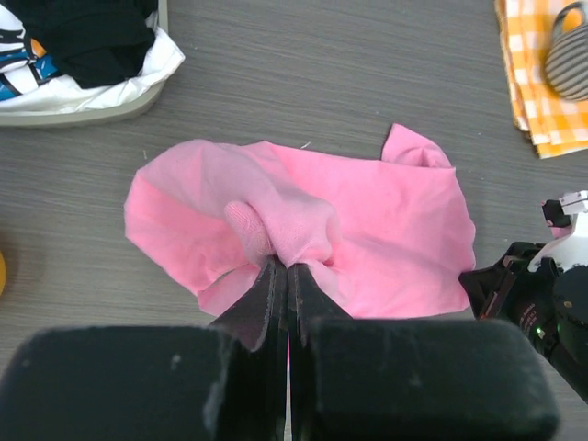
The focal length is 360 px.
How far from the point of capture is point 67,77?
1.150 ft

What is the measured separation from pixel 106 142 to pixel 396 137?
35.1 cm

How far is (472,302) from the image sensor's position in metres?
0.417

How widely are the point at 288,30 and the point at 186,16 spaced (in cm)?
12.6

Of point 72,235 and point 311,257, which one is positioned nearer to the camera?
point 311,257

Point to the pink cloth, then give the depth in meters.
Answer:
[386, 211], 0.450 meters

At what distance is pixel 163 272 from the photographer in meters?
0.403

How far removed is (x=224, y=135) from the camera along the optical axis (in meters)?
0.430

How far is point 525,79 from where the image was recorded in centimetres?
51.2

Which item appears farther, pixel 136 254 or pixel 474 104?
pixel 474 104

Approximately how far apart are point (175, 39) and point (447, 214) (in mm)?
400

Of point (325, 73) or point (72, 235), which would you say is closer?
point (72, 235)

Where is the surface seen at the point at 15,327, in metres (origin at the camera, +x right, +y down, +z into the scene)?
(-0.290, 0.109, 0.369)

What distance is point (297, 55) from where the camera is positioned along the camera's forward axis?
1.501 ft

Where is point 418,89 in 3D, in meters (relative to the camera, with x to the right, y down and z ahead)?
(0.168, -0.180, 0.487)

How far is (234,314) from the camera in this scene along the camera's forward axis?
0.086 m

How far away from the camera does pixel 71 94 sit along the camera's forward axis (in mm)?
355
